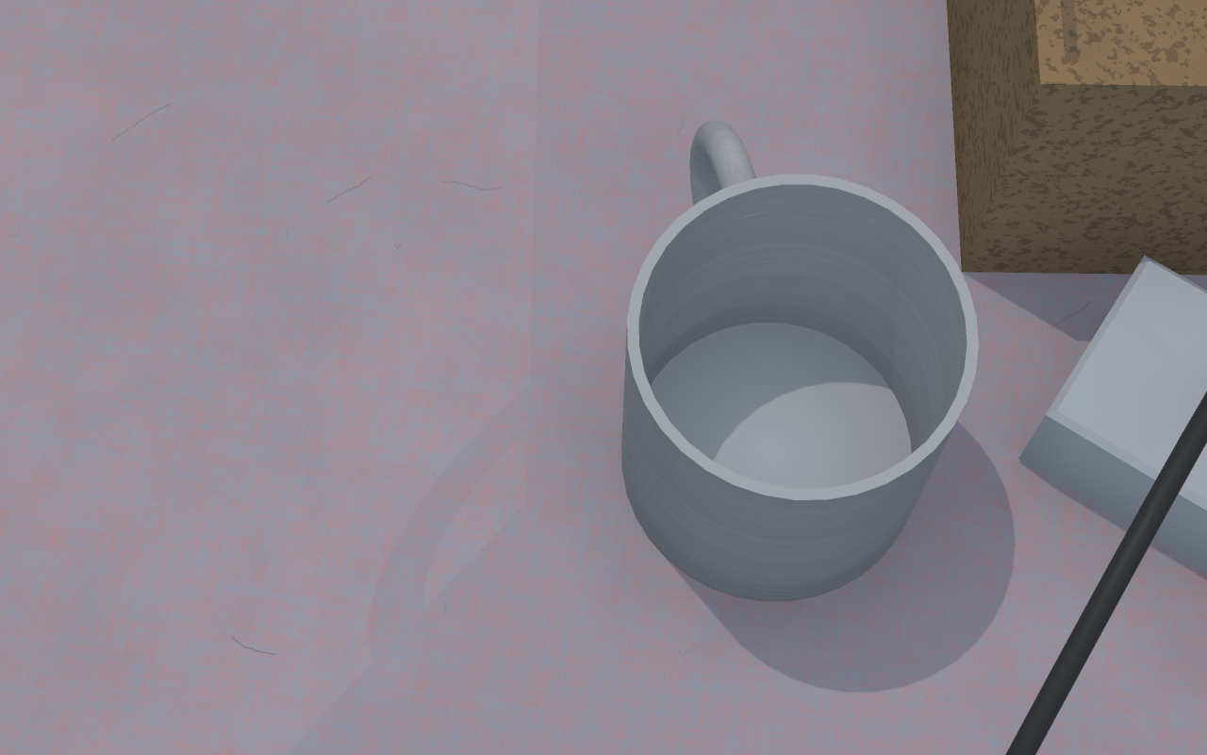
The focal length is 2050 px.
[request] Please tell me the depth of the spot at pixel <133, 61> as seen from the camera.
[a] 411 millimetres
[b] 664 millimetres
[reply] [b] 664 millimetres
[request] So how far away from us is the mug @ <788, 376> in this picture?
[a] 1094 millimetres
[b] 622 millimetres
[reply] [b] 622 millimetres
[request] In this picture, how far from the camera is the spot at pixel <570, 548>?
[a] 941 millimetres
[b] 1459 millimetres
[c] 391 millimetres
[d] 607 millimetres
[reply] [d] 607 millimetres
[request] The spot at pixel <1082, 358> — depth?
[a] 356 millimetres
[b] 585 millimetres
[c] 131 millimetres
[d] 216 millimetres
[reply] [b] 585 millimetres
